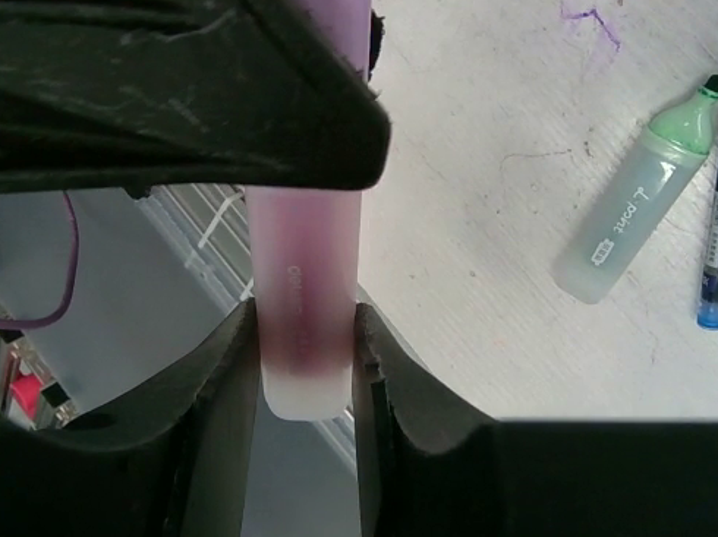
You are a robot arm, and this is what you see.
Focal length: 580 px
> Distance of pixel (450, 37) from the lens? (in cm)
about 25.2 centimetres
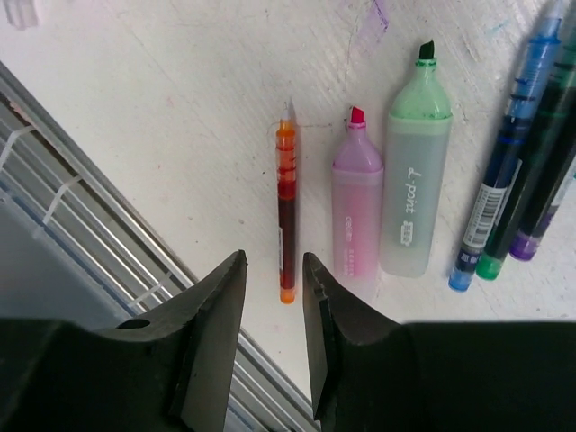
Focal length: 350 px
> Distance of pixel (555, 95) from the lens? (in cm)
about 11.7 centimetres
